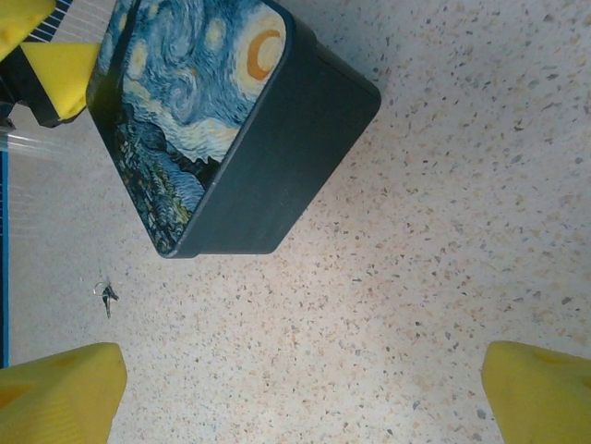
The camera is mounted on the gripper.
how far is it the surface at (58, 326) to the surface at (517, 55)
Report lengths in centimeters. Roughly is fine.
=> 57 centimeters
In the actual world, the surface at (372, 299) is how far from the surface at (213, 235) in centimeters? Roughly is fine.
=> 9 centimeters
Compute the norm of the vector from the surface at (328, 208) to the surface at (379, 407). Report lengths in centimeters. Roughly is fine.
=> 11 centimeters
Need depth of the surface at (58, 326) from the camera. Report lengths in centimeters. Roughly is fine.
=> 48 centimeters
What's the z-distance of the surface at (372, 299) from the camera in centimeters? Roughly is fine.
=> 19 centimeters
